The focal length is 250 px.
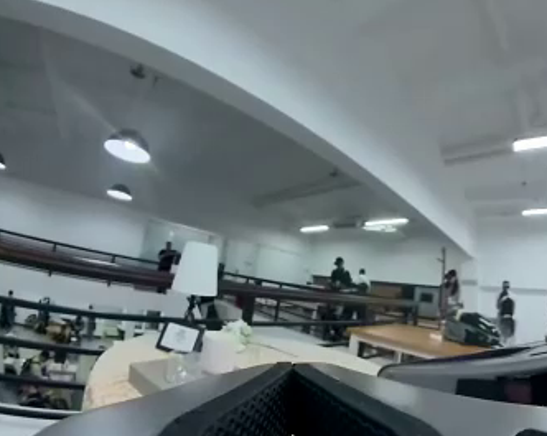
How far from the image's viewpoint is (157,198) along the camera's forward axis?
203.16 inches

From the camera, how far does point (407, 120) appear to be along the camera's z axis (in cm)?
302.4

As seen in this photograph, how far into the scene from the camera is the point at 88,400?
14.15 inches

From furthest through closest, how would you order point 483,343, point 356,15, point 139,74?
point 139,74 > point 356,15 > point 483,343

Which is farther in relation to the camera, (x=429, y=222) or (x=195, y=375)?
(x=429, y=222)

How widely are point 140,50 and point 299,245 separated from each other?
210.23 inches

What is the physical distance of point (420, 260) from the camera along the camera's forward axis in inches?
205.10

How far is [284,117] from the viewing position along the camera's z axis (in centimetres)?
167.6

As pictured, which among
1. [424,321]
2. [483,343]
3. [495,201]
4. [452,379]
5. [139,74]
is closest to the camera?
[452,379]

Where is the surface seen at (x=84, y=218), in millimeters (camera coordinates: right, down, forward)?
(-3850, -66, 4464)

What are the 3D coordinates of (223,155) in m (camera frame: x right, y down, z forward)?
(-0.945, -1.185, 4.634)

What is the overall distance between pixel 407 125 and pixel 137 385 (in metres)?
3.67

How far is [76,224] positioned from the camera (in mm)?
4348

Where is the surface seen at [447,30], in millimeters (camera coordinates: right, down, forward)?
(1733, -1982, 1919)

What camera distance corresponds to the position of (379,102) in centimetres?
259.9

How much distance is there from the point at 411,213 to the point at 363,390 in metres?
3.37

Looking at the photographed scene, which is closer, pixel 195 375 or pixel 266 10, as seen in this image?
pixel 195 375

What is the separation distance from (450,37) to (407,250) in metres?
4.63

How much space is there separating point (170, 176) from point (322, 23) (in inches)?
170.94

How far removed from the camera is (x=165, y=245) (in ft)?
17.67

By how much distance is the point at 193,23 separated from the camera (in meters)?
1.30

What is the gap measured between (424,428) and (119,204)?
5890mm

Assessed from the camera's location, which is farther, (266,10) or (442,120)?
(442,120)
